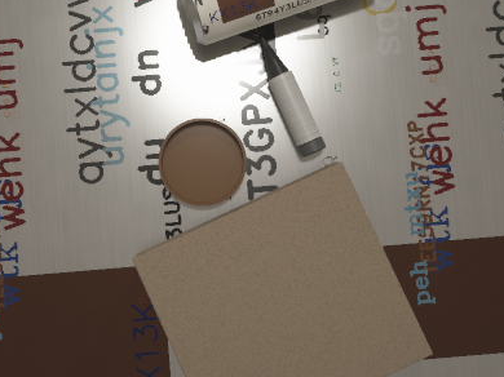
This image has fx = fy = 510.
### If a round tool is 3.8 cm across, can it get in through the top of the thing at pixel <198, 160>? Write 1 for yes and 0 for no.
1

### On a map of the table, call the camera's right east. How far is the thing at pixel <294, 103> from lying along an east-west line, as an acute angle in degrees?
66

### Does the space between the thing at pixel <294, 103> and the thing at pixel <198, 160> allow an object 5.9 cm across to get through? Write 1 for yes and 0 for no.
0

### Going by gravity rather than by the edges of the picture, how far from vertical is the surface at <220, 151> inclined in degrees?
90

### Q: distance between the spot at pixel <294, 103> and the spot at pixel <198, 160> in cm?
7.7

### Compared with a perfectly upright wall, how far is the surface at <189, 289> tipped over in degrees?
90

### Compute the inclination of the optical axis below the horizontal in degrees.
85

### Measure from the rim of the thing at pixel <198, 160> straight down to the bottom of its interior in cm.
0.9

